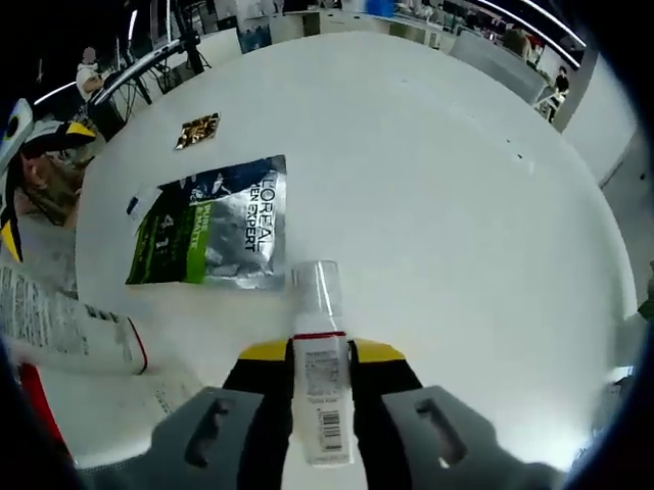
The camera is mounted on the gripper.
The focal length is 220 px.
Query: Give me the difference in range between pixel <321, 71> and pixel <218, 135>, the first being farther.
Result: Seen from the camera, pixel <321, 71> lies further off than pixel <218, 135> by about 0.072 m.
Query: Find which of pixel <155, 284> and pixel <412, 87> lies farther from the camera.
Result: Of pixel <155, 284> and pixel <412, 87>, the one farther from the camera is pixel <412, 87>.
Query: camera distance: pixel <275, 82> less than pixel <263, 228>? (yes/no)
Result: No
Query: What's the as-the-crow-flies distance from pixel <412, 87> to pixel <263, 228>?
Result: The direct distance between pixel <412, 87> and pixel <263, 228> works out to 0.331 m.
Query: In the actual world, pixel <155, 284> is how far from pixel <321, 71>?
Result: A straight line from pixel <155, 284> to pixel <321, 71> would be 0.389 m long.
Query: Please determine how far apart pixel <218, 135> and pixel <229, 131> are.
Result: Between pixel <218, 135> and pixel <229, 131>, the distance is 0.015 m.
